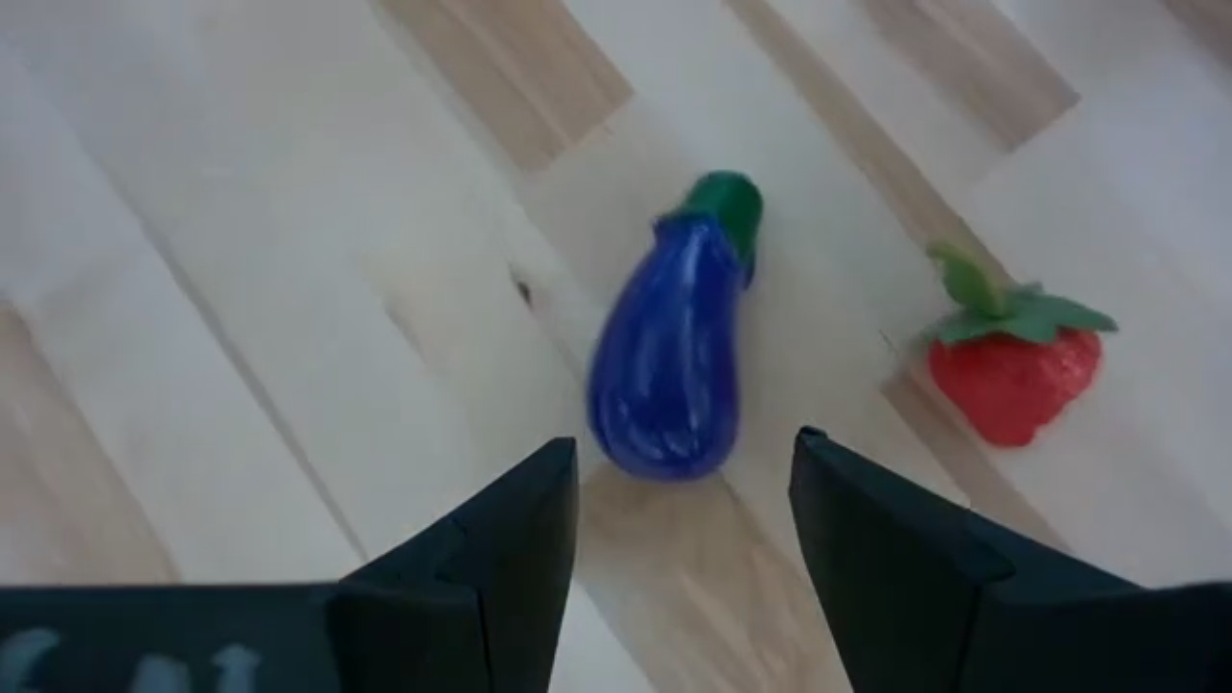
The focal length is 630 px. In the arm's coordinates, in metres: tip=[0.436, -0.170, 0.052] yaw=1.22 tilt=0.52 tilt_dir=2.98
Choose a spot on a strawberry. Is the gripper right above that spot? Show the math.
Strawberry: at (1015, 349)
Going straight down, the gripper lands at: (682, 461)
Offset right in the image ≈ 0.070 m
Offset up in the image ≈ 0.022 m
Image right, in the arm's axes = (cos(yaw), sin(yaw)) = (cos(1.22), sin(1.22)) = (0.344, 0.939)
Image up, in the arm's axes = (-sin(yaw), cos(yaw)) = (-0.939, 0.344)
Move = offset right · image right + offset up · image up = 0.070 · (0.344, 0.939) + 0.022 · (-0.939, 0.344) = (0.003, 0.073) m
New position = tip + move = (0.436, -0.170) + (0.003, 0.073) = (0.439, -0.097) m
Distance to move = √(0.003² + 0.073²) = 0.073 m
Lined up (within 0.02 m)? 0.073 ≥ 0.02, so no
